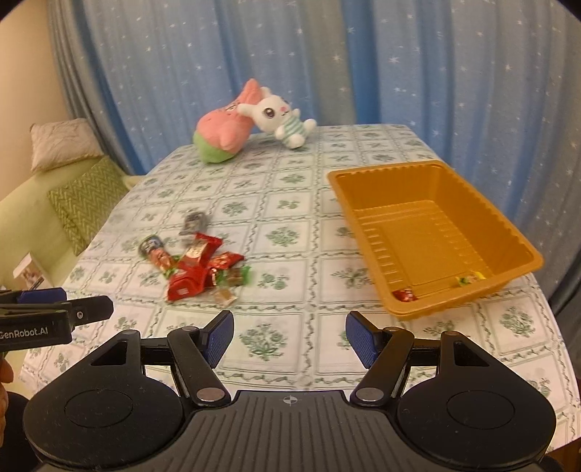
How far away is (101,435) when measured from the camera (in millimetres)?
35

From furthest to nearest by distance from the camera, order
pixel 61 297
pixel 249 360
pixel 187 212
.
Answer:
pixel 187 212, pixel 249 360, pixel 61 297

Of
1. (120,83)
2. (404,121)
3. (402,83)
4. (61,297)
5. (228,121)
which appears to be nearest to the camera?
(61,297)

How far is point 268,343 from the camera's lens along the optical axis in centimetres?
27.4

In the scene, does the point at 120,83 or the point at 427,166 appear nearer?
the point at 427,166

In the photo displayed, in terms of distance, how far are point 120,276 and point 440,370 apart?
0.459 metres

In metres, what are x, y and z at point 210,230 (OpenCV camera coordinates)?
(-0.133, -0.037, 0.446)

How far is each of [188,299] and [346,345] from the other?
208mm

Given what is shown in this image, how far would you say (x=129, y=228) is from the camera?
0.497m

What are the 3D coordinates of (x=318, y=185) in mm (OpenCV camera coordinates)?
(54, -122, 492)

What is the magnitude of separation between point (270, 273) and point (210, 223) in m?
0.174

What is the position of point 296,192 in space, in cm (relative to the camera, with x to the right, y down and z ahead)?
(1.3, -10.6, 48.4)

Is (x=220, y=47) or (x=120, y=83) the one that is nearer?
(x=220, y=47)

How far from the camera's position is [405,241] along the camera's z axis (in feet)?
1.168

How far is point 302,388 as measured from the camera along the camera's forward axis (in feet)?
0.760

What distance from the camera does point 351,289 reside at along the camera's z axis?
31.0 centimetres

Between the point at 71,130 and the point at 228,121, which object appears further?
the point at 71,130

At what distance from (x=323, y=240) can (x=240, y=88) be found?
33.59 inches

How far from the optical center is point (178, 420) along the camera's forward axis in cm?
4.6

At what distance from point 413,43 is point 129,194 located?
3.008ft

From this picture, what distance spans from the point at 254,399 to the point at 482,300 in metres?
0.314

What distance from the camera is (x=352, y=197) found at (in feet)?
1.353

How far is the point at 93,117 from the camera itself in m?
1.085
